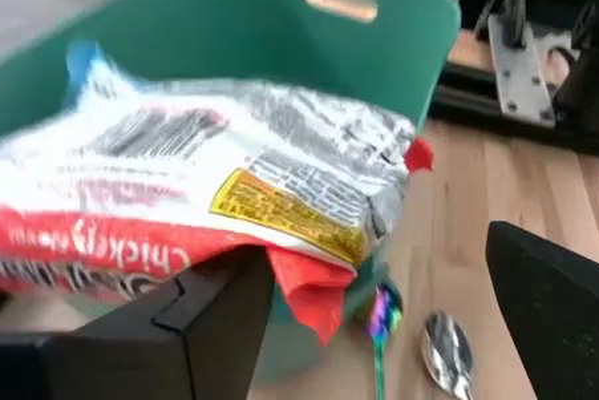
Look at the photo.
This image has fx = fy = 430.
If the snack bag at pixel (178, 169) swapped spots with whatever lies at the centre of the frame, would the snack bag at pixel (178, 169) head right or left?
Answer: right
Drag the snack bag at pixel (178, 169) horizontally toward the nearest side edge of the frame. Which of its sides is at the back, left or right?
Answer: right
